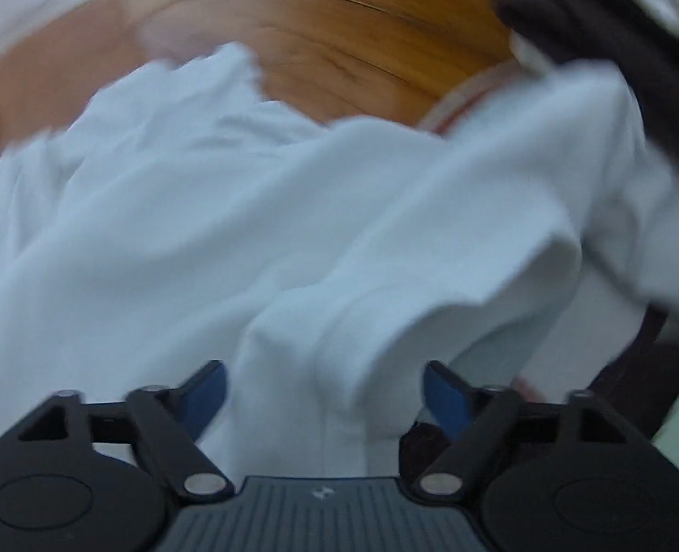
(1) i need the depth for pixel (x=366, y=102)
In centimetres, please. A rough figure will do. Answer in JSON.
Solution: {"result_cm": 34}
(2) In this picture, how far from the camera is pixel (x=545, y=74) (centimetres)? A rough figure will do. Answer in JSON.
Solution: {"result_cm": 35}
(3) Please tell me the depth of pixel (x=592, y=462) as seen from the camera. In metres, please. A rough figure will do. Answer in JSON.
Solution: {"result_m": 0.06}
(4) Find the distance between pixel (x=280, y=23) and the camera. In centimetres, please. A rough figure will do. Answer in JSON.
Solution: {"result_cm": 44}
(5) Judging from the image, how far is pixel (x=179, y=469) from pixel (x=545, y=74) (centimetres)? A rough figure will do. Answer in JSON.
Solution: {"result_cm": 46}
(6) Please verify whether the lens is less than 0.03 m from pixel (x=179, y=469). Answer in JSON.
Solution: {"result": false}
